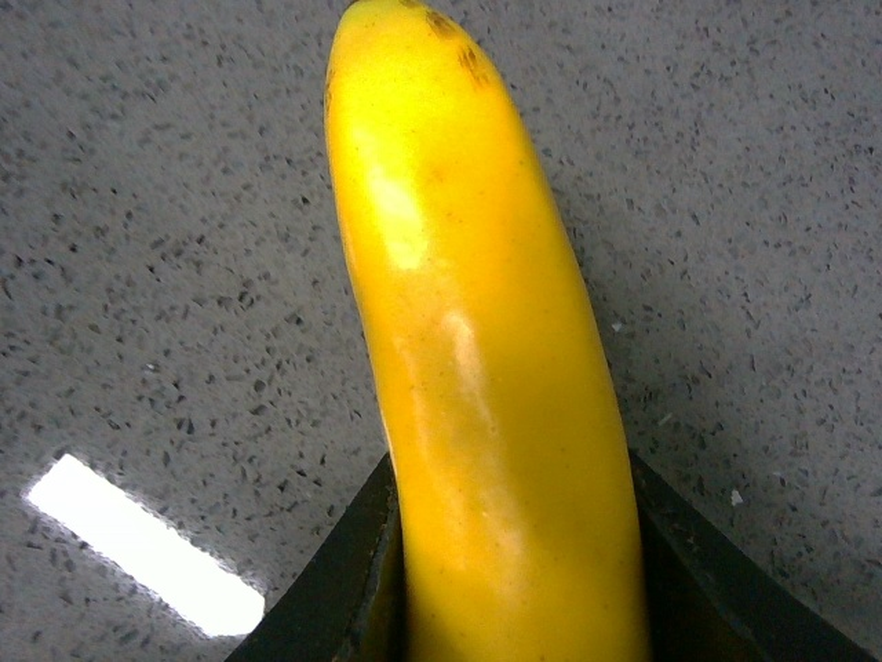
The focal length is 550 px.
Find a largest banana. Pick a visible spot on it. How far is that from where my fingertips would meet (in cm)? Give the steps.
Where the fingertips would meet: at (484, 461), depth ≈ 10.0 cm
Largest banana: at (498, 399), depth ≈ 7.2 cm
Ahead = object depth - fingertip depth = 7.2 - 10.0 = -2.8 cm
Right of the fingertips ≈ -0.1 cm
Down from the fingertips ≈ -1.4 cm
Distance = √(ahead² + right² + down²) = √((-2.8)² + (-0.1)² + (-1.4)²) = 3.1 cm
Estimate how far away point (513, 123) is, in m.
0.083
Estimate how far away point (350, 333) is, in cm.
12.5
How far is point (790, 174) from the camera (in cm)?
14.8
